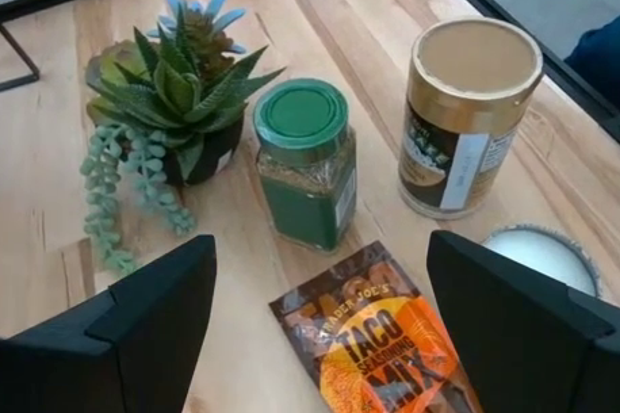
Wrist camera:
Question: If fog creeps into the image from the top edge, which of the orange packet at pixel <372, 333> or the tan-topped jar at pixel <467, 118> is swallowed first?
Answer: the tan-topped jar

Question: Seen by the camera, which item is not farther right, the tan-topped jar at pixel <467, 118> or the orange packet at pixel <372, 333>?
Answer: the orange packet

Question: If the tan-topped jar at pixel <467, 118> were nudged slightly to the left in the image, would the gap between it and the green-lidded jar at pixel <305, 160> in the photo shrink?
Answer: yes

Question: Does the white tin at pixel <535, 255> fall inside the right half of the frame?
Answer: yes

